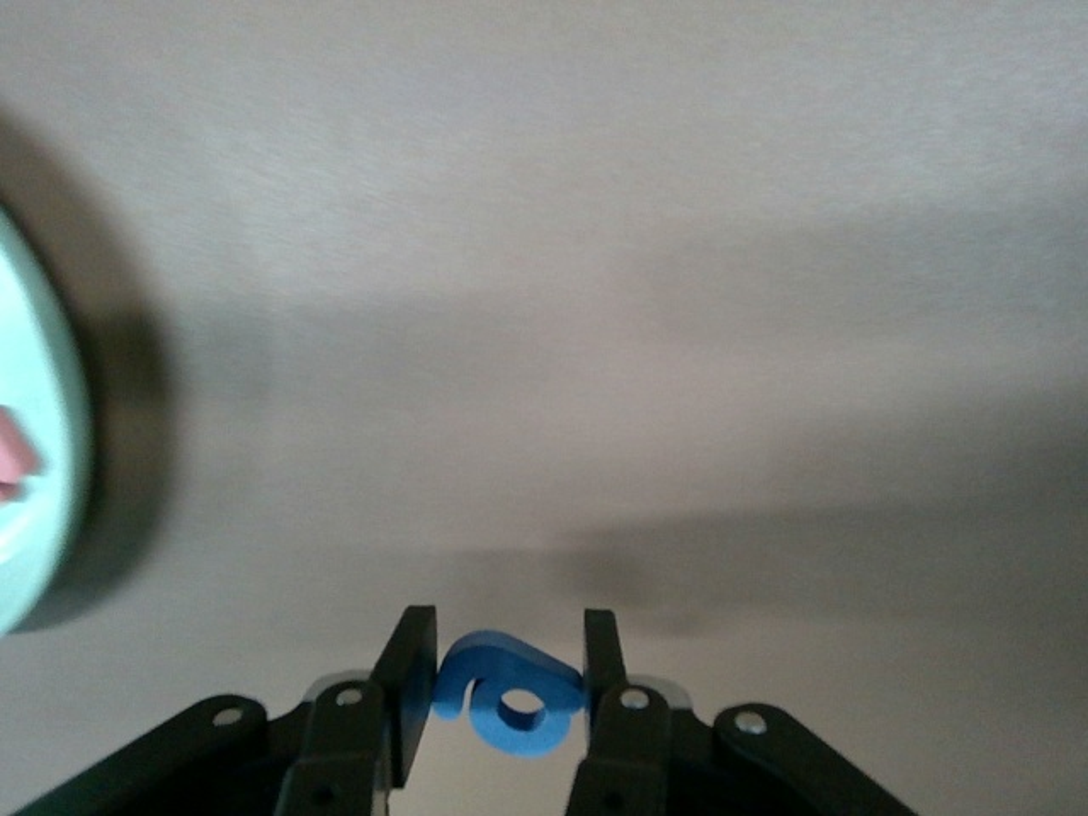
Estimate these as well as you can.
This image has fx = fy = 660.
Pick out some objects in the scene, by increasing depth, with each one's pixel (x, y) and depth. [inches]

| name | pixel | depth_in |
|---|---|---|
| turquoise plate | [45, 405] | 8.2 |
| pink plastic piece | [19, 459] | 8.3 |

